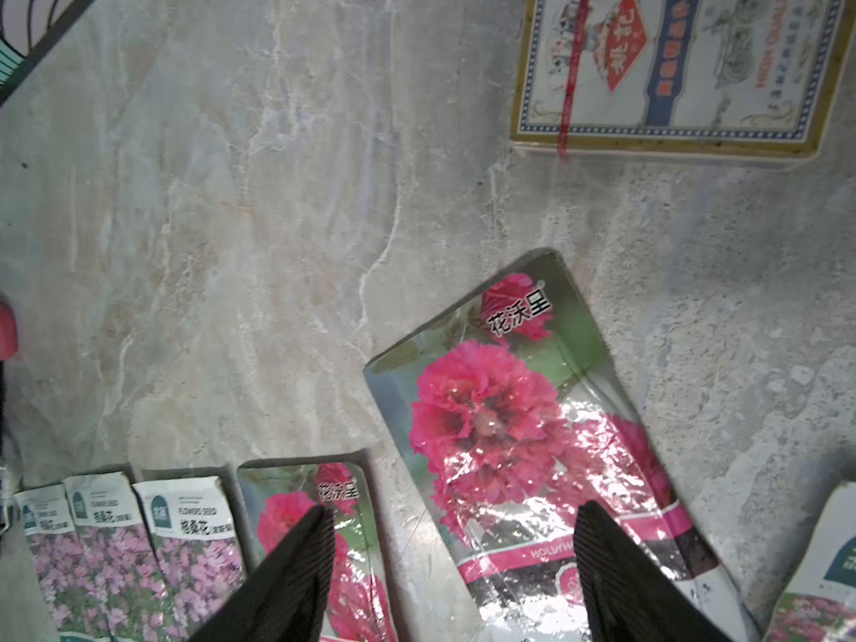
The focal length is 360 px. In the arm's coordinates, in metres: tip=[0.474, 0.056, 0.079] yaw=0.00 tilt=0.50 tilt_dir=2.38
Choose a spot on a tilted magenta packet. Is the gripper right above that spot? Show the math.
Tilted magenta packet: at (522, 445)
Going straight down, the gripper lands at: (506, 416)
Error right in the picture: about 0.008 m
Error up in the picture: about -0.013 m
Picture right, in the arm's axes = (cos(yaw), sin(yaw)) = (cos(0.00), sin(0.00)) = (1.000, 0.000)
Picture up, in the arm's axes = (-sin(yaw), cos(yaw)) = (0.000, 1.000)
Move = error right * picture right + error up * picture up = 0.008 * (1.000, 0.000) + (-0.013) * (0.000, 1.000) = (0.008, -0.013) m
Target = tip + move = (0.474, 0.056) + (0.008, -0.013) = (0.482, 0.043) m
Length of the move = sqrt(0.008^2 + (-0.013)^2) = 0.015 m
Lined up (within 0.02 m)? 0.015 < 0.02, so yes
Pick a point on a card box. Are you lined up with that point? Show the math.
Card box: at (673, 71)
Going straight down, the gripper lands at: (506, 416)
Error right in the picture: about 0.054 m
Error up in the picture: about 0.121 m
Picture right, in the arm's axes = (cos(yaw), sin(yaw)) = (cos(0.00), sin(0.00)) = (1.000, 0.000)
Picture up, in the arm's axes = (-sin(yaw), cos(yaw)) = (0.000, 1.000)
Move = error right * picture right + error up * picture up = 0.054 * (1.000, 0.000) + 0.121 * (0.000, 1.000) = (0.054, 0.121) m
Target = tip + move = (0.474, 0.056) + (0.054, 0.121) = (0.528, 0.177) m
Length of the move = sqrt(0.054^2 + 0.121^2) = 0.133 m
Lined up (within 0.02 m)? 0.133 >= 0.02, so no
